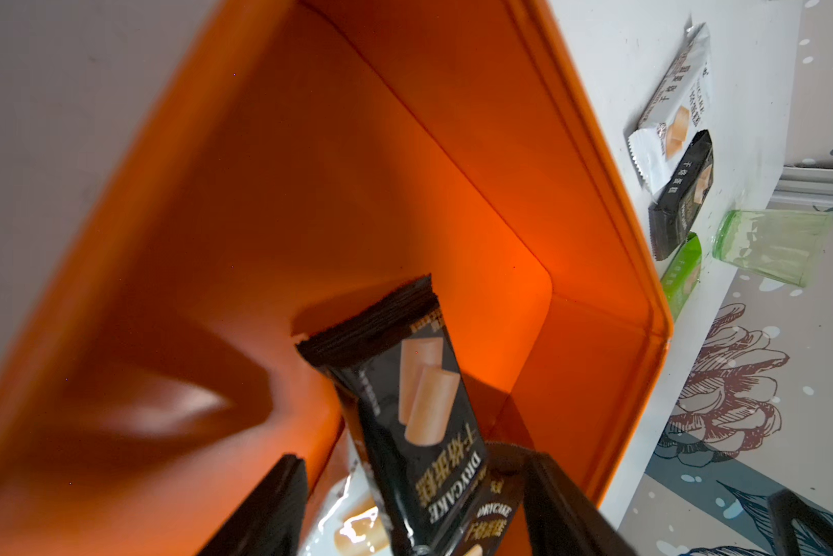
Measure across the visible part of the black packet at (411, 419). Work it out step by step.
Real span ~ 7.5 cm
Endpoints: (363, 311), (459, 527)
Span in pixels = sqrt((459 - 363)**2 + (527 - 311)**2) = 236 px
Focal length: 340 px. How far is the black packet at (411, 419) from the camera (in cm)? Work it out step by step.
Depth = focal length * real span / span in pixels = 340 * 7.5 / 236 = 10.8 cm
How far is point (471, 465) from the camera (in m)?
0.121
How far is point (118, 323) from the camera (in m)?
0.076
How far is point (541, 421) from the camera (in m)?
0.170
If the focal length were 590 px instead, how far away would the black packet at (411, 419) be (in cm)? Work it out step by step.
Depth = focal length * real span / span in pixels = 590 * 7.5 / 236 = 18.8 cm
